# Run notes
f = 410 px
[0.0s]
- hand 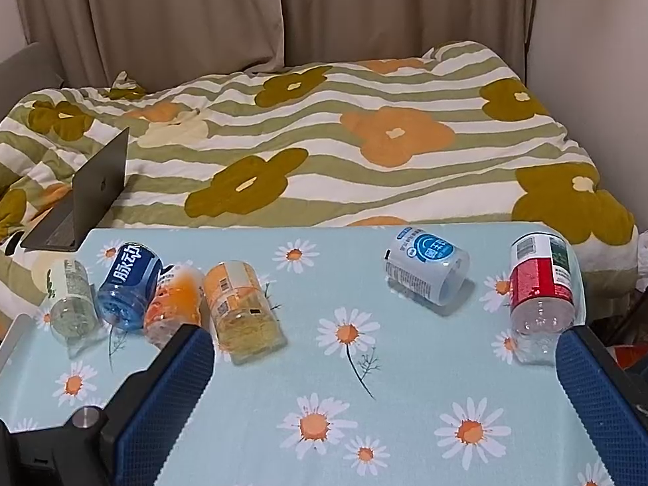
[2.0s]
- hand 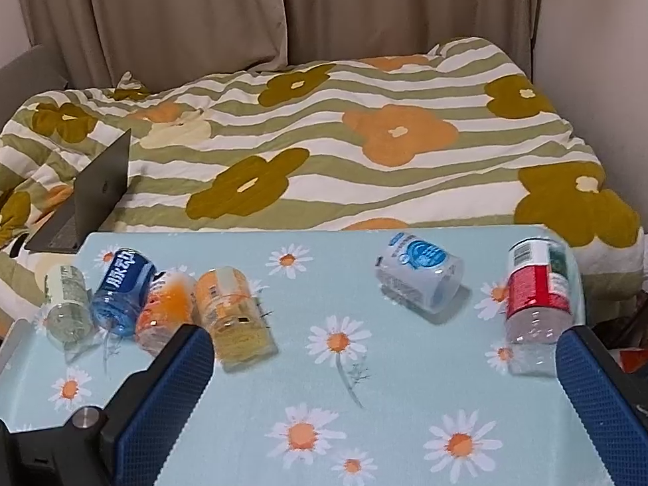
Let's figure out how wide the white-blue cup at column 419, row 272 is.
Approx. 83mm
